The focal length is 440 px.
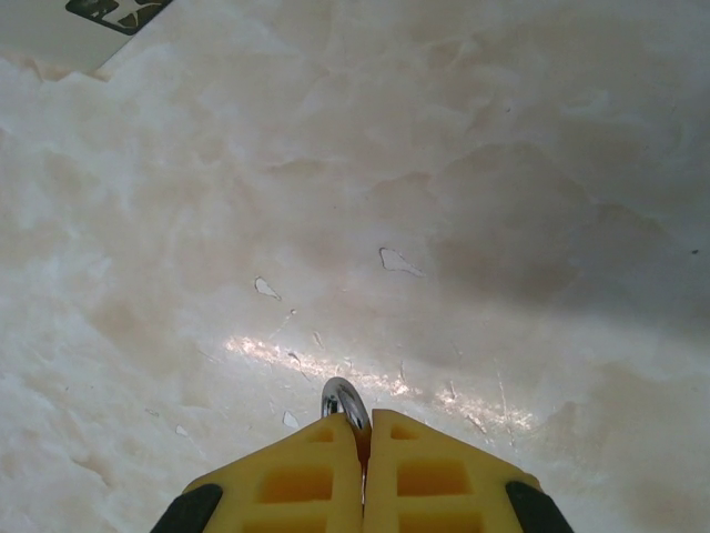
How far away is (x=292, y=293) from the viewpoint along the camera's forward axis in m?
0.164

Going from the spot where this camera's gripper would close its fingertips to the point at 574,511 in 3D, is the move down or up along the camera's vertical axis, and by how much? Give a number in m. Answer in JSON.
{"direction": "down", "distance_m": 0.046}

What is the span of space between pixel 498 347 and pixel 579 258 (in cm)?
3.8

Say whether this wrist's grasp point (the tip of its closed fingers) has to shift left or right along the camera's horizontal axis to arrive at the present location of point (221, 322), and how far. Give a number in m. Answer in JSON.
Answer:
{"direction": "left", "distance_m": 0.055}

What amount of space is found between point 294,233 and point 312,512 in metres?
0.113

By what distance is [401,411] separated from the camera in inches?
6.27

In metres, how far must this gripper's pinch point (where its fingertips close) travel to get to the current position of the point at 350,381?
0.070

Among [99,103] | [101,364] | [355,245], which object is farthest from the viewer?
[101,364]

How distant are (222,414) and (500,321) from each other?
120mm

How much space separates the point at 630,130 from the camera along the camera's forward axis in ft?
0.405

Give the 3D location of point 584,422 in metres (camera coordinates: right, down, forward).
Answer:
(0.074, 0.049, 0.141)

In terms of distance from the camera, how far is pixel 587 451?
14.2cm

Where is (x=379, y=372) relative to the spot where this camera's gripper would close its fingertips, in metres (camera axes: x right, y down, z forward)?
(0.008, 0.002, 0.066)

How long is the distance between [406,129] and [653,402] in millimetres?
115

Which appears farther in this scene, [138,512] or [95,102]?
[138,512]

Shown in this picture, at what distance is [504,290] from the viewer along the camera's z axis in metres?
0.141

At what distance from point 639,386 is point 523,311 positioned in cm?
4.1

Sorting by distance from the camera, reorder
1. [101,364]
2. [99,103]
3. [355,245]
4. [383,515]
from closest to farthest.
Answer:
[383,515]
[355,245]
[99,103]
[101,364]

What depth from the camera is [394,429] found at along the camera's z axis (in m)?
0.082

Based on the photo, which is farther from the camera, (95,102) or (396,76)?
(95,102)

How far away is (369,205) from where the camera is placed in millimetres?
150

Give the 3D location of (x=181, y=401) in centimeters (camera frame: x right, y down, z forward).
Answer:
(-7.6, 5.7, 18.9)

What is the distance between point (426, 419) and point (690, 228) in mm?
102

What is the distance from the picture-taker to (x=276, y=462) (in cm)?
7.1

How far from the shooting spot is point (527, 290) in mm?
139

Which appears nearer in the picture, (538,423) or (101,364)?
(538,423)

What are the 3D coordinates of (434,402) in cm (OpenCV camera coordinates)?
(2.8, 4.7, 15.5)
